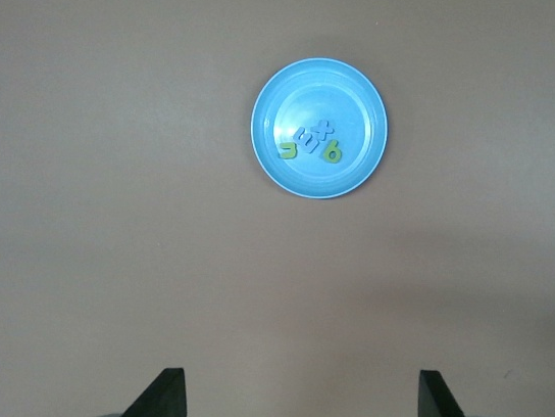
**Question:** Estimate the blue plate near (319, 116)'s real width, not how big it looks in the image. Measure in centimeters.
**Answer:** Looks like 20.0 centimeters.

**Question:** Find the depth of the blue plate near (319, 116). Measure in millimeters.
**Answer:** About 591 millimeters.

